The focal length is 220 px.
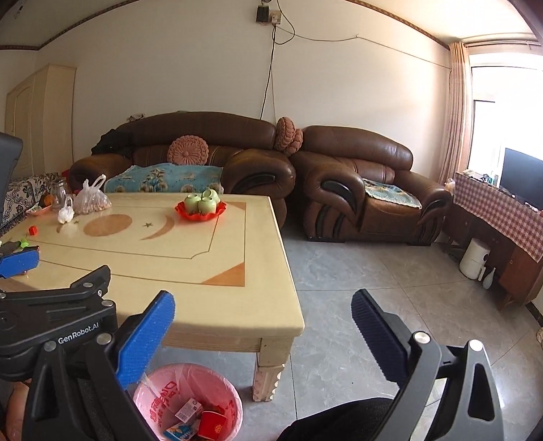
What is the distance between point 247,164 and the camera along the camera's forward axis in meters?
1.40

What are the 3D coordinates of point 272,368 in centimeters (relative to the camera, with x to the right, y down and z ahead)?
(0.6, 36.7, 46.6)

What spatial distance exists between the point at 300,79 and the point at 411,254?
2.00 meters

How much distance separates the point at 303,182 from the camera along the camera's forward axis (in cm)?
153.9

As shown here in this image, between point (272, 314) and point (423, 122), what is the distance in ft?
9.83

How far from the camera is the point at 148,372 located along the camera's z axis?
59.6 cm

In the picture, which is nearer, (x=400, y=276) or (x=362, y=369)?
(x=362, y=369)

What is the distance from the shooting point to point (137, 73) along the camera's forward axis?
1.74m

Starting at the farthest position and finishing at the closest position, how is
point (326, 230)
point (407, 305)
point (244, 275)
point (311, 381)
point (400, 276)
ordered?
point (326, 230) → point (400, 276) → point (407, 305) → point (311, 381) → point (244, 275)

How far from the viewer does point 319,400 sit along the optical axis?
0.58 m

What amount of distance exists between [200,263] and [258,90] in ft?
6.70

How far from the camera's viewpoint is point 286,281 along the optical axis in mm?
516

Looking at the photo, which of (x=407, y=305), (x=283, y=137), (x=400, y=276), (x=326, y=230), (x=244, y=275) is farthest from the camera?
(x=283, y=137)

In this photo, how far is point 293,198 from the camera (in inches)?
68.57

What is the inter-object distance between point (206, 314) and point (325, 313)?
2.590 ft

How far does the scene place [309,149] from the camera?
6.603ft

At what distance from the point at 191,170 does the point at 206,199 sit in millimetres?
954

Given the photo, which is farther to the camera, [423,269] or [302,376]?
[423,269]

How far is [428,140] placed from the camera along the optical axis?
7.352 ft

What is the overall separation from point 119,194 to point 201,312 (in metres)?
0.94

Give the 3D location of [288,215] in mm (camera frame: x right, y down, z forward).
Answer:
(145, -44, 1922)

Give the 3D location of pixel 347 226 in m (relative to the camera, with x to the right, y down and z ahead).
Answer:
(0.585, 0.041, 1.647)

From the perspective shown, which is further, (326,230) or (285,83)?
(285,83)
